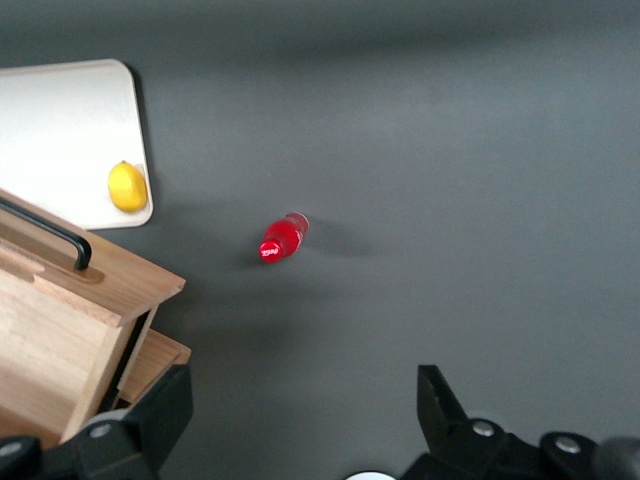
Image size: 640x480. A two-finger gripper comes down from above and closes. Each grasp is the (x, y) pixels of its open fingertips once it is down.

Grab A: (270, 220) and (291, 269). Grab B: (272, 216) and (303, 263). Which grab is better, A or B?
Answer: A

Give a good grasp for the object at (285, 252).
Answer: [[265, 221], [293, 269]]

